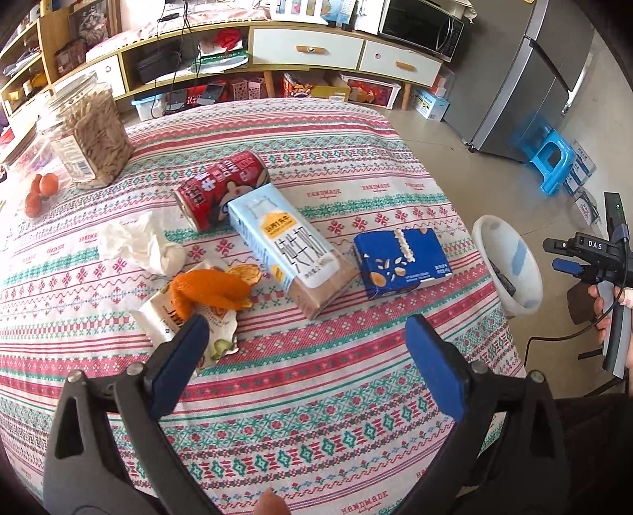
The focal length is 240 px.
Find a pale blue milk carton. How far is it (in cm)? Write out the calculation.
Position in the image: (285, 245)
Opposite edges: (265, 266), (310, 224)
Span in pixels = √((310 − 265)² + (266 − 224)²) = 62 px
True span ≈ 5.0 cm
Depth = focal length × true span / span in pixels = 240 × 5.0 / 62 = 19.4 cm
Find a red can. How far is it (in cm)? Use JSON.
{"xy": [222, 190], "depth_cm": 20.1}
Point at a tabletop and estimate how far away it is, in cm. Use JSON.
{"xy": [317, 396], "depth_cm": 16.5}
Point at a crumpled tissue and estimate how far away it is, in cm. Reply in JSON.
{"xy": [139, 245], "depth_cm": 17.3}
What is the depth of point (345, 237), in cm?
24.6
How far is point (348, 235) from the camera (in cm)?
24.9
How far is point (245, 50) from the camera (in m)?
0.713
